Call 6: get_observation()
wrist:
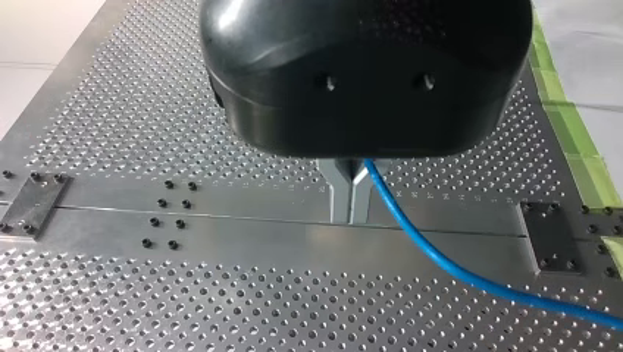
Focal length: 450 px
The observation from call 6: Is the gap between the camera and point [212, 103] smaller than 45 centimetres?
No.

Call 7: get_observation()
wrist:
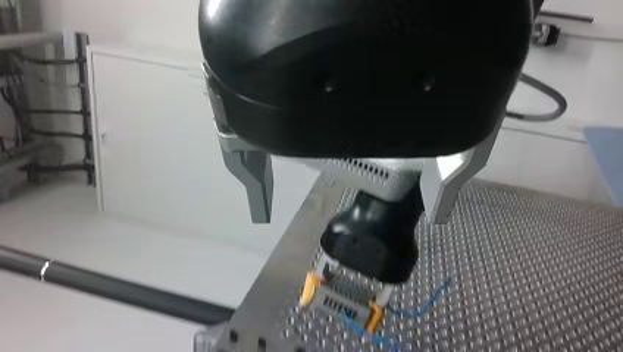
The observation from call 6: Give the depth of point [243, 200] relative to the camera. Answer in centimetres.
56.3 centimetres.

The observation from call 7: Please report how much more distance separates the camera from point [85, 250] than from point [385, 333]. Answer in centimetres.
115.5 centimetres.

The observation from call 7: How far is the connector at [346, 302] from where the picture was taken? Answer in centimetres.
33.7 centimetres.

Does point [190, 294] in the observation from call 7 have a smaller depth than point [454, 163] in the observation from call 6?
No.

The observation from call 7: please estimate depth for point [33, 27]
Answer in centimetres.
184.0 centimetres.

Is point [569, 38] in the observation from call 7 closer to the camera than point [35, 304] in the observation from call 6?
No.

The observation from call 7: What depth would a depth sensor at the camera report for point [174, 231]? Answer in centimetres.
184.4 centimetres.

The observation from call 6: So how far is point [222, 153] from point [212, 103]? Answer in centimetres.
11.1 centimetres.

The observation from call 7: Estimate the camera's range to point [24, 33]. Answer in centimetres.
178.9 centimetres.

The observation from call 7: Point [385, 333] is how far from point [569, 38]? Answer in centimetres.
139.3 centimetres.

